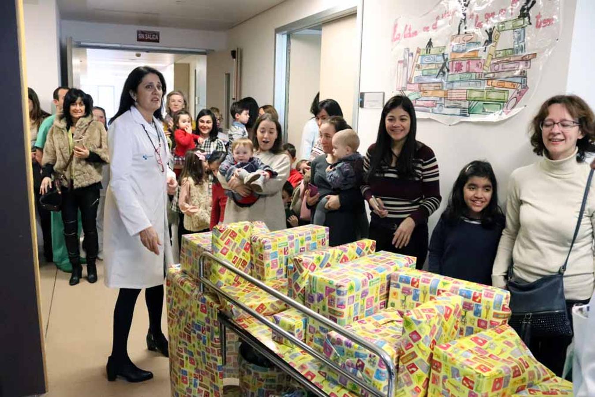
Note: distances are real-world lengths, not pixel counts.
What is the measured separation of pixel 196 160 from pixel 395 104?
160cm

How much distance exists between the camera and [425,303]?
3.76ft

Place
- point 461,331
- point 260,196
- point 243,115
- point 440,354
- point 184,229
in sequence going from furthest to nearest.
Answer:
1. point 243,115
2. point 184,229
3. point 260,196
4. point 461,331
5. point 440,354

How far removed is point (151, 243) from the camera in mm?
2174

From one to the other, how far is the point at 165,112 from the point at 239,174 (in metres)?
3.12

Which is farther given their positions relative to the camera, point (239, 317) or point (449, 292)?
point (239, 317)

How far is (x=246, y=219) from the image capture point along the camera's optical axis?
2684 millimetres

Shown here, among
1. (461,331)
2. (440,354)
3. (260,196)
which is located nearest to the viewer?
(440,354)

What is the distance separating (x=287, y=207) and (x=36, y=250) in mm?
1803

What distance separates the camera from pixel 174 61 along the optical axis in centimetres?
1141

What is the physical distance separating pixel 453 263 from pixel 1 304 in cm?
199

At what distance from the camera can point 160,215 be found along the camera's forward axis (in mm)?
2377

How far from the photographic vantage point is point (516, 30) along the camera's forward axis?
240 cm

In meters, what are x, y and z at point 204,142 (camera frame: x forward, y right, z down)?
(4.23, -0.81, -0.49)

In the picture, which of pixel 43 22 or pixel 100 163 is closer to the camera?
pixel 100 163

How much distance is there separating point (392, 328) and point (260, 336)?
16.1 inches

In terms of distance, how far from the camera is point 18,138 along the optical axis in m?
2.04

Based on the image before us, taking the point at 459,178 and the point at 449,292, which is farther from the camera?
the point at 459,178

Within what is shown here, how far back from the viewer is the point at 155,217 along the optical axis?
2.34 meters

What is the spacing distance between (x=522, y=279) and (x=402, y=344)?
1.08 metres

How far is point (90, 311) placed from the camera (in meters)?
3.33

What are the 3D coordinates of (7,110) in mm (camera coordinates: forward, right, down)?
(2012, -1205, -367)

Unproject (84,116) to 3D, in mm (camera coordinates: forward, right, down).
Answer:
(3803, -1669, -642)
